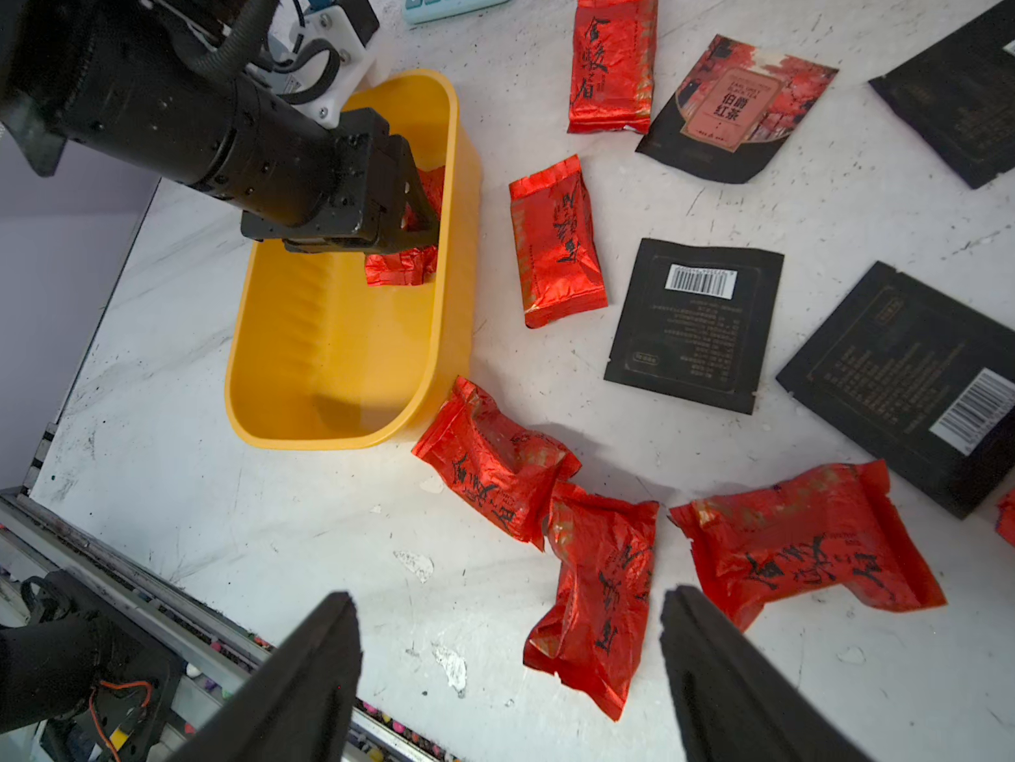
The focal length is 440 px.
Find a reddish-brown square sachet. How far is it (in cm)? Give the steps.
Position in the image: (739, 103)
Endpoints: (690, 172), (777, 53)
Apparent span = √((777 - 690)² + (172 - 53)²) = 147 px
True span ≈ 9.0 cm
Depth = focal length × true span / apparent span = 440 × 9.0 / 147 = 26.9 cm
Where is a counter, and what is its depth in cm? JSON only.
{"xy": [295, 543], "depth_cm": 31.6}
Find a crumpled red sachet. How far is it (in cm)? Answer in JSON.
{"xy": [593, 590], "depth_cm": 20.5}
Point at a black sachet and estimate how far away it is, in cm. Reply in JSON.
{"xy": [1005, 75], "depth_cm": 22.3}
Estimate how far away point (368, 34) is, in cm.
26.5
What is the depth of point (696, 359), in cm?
24.4
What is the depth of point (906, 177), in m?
0.231
